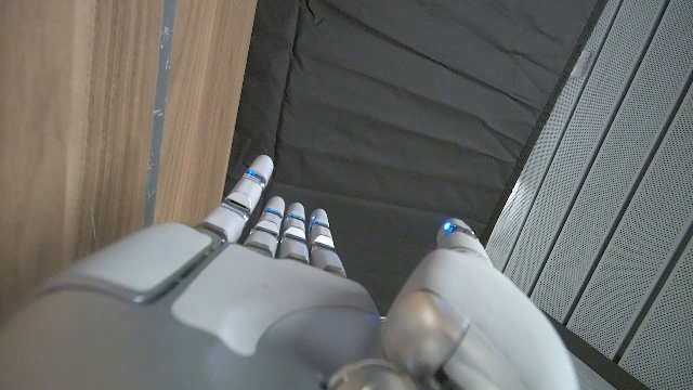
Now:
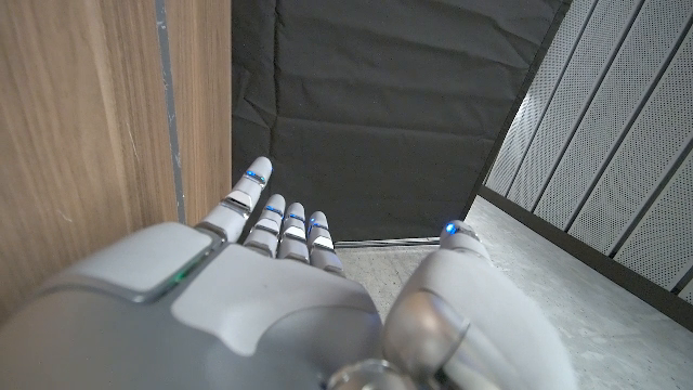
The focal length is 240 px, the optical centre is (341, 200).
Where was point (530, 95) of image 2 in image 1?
[519, 181]
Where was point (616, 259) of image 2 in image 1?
[621, 365]
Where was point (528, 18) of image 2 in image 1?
[514, 121]
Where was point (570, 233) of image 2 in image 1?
[569, 327]
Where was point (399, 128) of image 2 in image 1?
[392, 204]
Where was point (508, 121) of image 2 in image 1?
[498, 208]
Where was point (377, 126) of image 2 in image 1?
[370, 200]
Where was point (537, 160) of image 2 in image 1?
[530, 245]
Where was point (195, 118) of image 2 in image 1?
[180, 190]
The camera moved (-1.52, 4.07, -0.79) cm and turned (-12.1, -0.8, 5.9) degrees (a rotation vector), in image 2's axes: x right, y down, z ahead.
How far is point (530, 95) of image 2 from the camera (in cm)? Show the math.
Match in image 1: (519, 181)
Lens distortion: small, but non-square pixels can throw off triangulation
Estimated depth ≈ 142.7 cm
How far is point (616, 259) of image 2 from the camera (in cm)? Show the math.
Match in image 1: (621, 365)
Lens distortion: small, but non-square pixels can throw off triangulation
Estimated depth ≈ 104.8 cm
